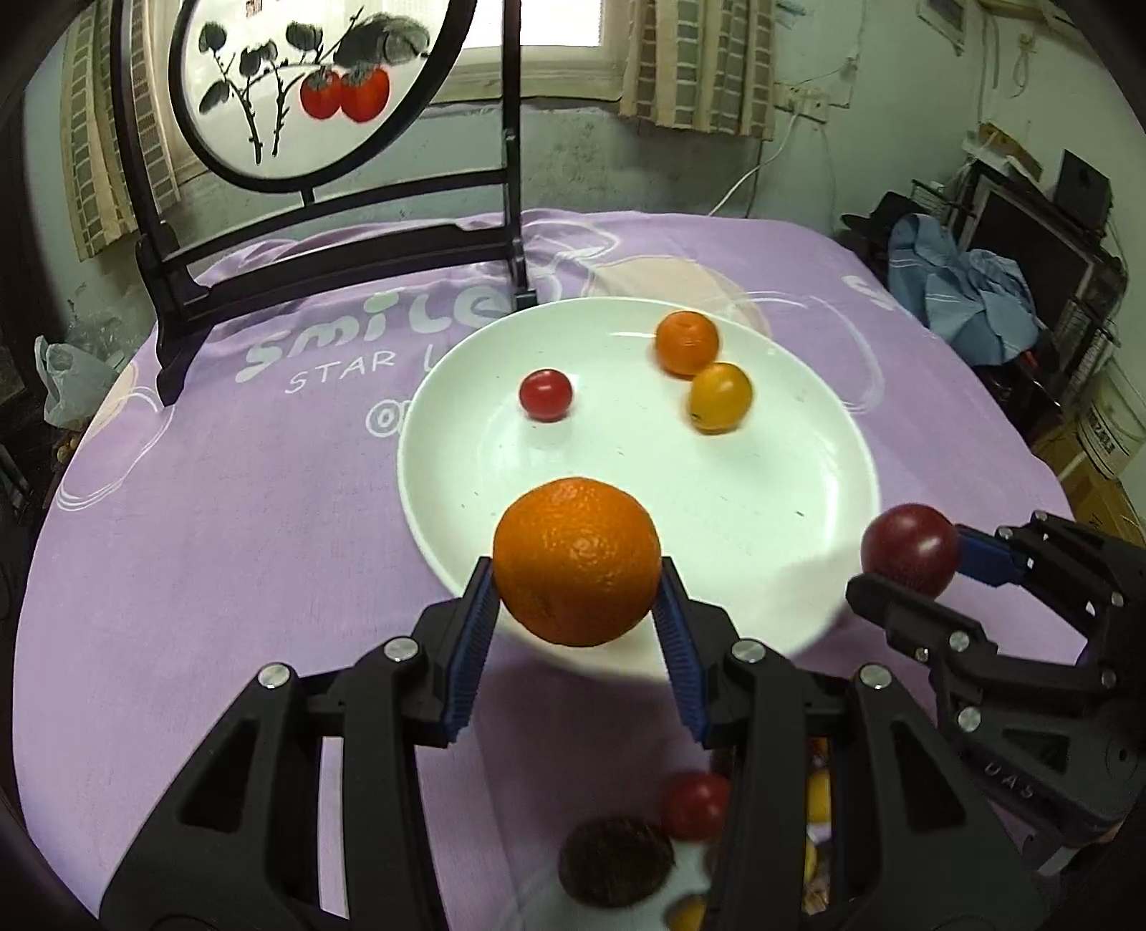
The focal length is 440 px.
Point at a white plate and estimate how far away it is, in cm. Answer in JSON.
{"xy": [761, 512], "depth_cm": 21.7}
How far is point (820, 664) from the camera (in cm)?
16.7
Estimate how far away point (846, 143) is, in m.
0.80
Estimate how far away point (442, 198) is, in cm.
82.1
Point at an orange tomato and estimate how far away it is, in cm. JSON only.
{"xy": [722, 389], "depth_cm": 23.5}
